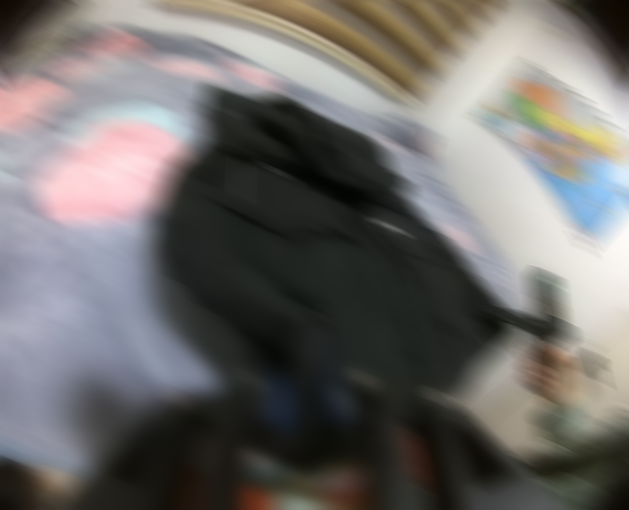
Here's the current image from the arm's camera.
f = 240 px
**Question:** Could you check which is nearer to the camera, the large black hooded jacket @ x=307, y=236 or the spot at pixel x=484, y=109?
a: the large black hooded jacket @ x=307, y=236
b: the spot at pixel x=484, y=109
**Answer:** a

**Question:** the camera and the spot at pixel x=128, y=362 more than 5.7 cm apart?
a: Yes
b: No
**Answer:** a

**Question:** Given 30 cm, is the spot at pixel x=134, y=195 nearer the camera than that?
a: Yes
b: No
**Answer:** a

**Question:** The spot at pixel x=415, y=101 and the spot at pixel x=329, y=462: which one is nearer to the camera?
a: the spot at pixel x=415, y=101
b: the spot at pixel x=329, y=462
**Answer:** b

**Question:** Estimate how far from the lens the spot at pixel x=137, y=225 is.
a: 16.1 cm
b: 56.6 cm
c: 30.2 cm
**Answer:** a

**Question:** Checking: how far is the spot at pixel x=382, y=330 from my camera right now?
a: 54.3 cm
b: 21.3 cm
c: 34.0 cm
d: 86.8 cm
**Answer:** b

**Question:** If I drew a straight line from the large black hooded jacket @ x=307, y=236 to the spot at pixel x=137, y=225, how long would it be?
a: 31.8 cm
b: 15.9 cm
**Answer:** b

